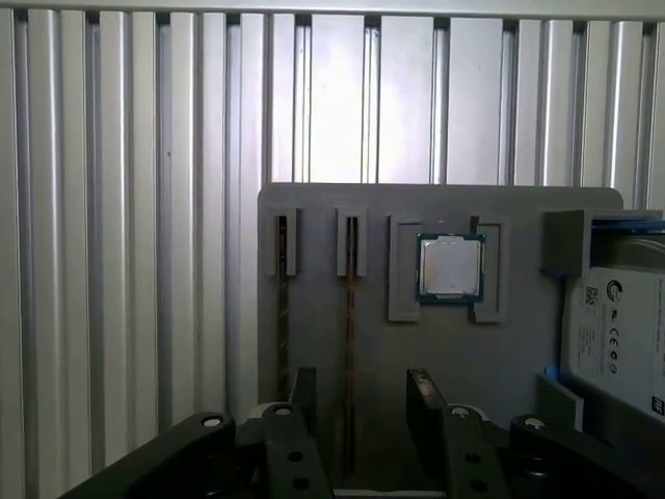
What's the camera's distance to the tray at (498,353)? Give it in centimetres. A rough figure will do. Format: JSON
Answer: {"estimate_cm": 23}
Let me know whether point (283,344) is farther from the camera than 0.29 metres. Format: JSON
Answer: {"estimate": false}
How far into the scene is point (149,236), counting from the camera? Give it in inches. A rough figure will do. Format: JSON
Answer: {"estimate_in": 9}
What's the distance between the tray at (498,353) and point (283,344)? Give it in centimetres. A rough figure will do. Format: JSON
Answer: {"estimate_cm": 12}
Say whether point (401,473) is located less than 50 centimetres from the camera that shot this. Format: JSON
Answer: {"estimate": true}
